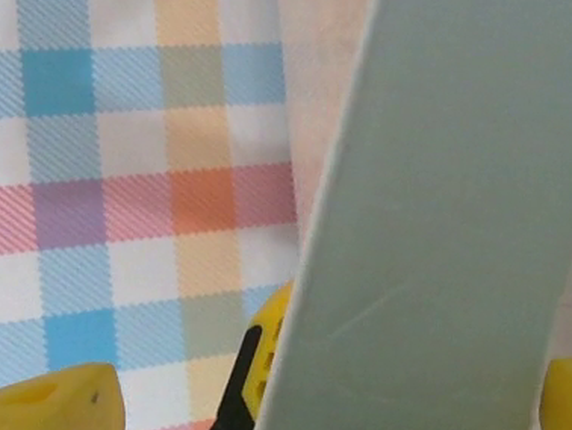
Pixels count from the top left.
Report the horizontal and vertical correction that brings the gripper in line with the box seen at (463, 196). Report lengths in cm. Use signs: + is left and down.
[-2, -3]

